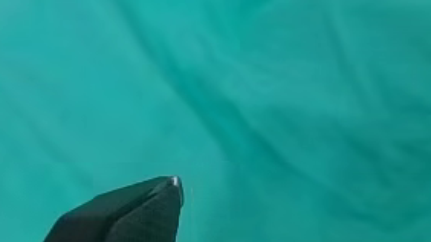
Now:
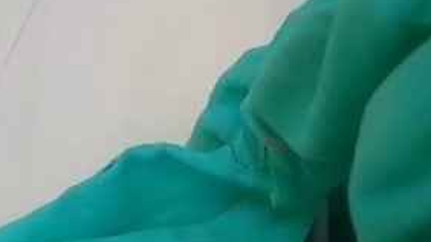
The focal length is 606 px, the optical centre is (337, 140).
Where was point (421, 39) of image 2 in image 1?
moved
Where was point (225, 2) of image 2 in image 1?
out of view
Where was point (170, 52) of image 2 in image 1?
out of view
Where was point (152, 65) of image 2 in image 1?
out of view
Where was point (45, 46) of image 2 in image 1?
out of view
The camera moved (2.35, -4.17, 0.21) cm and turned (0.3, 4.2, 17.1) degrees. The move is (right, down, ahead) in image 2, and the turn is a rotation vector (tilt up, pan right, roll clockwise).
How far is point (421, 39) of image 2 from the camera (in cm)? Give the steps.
Match in image 1: it moved, so can't triangulate
Estimated depth ≈ 6.5 cm
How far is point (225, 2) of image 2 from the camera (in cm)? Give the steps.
Match in image 1: out of view, so can't triangulate
Estimated depth ≈ 26.9 cm
